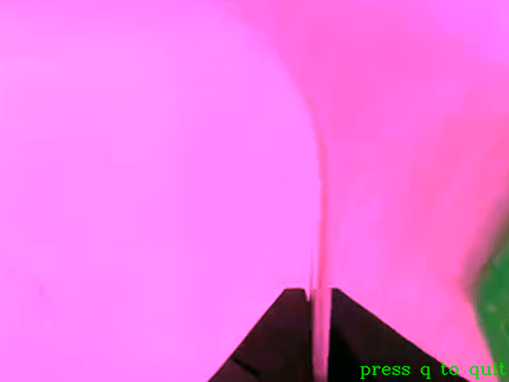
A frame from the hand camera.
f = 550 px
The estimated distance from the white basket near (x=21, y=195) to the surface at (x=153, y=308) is 6.5 centimetres.
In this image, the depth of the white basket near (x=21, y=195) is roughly 20.0 centimetres.
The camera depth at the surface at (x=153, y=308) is 21.9 centimetres.
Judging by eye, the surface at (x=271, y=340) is 8.0 centimetres from the camera.
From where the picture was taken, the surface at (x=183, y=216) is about 20.7 centimetres away.
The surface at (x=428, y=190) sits 21.2 centimetres from the camera.
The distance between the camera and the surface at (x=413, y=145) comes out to 20.5 centimetres.
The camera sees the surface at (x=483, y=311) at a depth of 20.1 centimetres.
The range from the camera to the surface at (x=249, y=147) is 20.1 centimetres.
